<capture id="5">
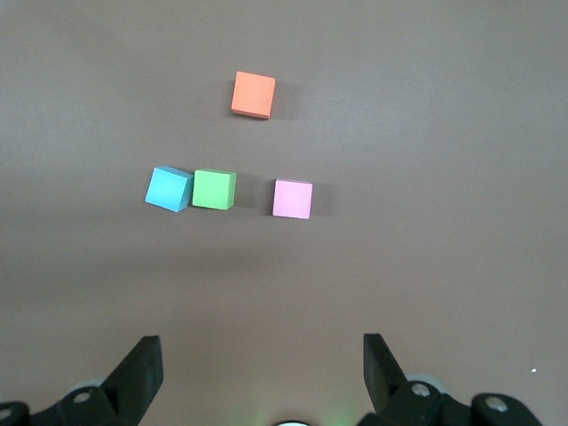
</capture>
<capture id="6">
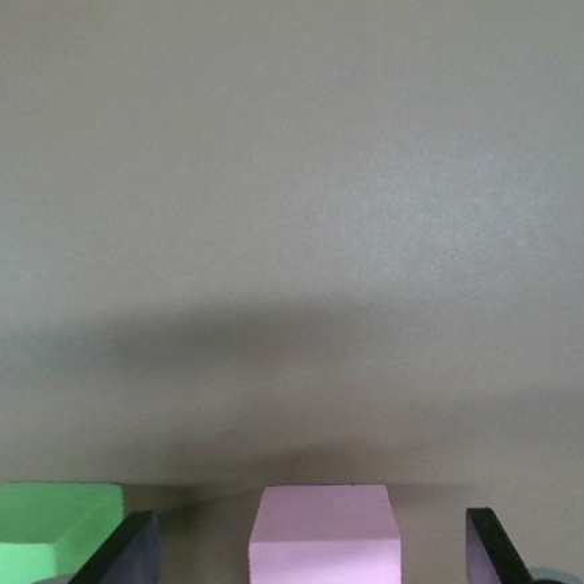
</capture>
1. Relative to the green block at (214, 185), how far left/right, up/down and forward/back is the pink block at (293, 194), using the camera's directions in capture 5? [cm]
right 13.2, down 1.5 and forward 0.5
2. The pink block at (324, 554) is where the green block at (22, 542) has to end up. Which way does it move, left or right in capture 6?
right
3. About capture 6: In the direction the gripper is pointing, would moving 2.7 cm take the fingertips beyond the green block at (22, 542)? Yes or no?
no
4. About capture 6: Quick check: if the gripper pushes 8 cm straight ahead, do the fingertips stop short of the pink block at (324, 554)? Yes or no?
no
